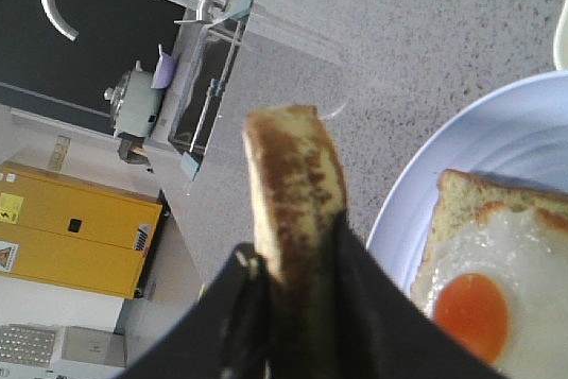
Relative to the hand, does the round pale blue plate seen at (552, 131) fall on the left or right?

right

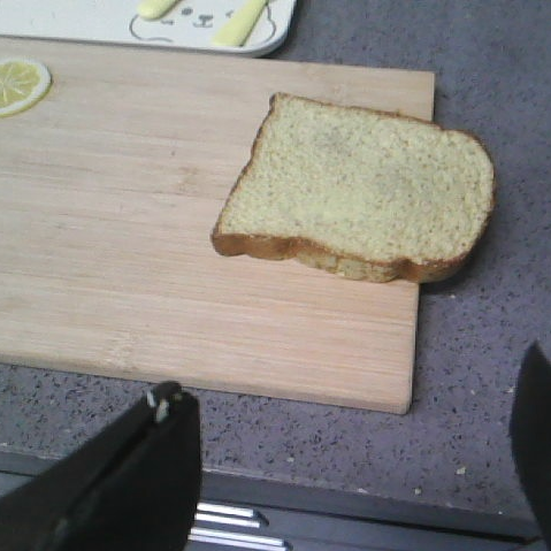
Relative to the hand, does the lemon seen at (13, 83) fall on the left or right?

left

